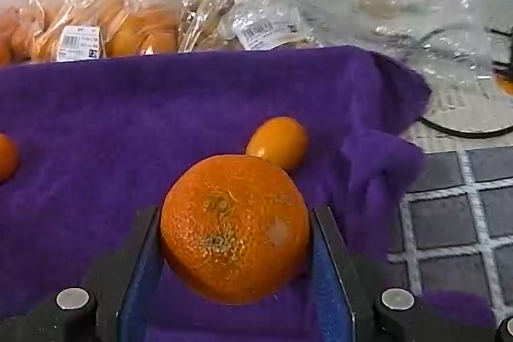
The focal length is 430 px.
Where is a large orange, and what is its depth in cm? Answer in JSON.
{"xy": [235, 227], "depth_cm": 9.9}
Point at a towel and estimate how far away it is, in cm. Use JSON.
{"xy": [105, 133], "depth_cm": 30.6}
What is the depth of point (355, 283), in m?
0.079
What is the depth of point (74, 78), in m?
0.330
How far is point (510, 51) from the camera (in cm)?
31.3
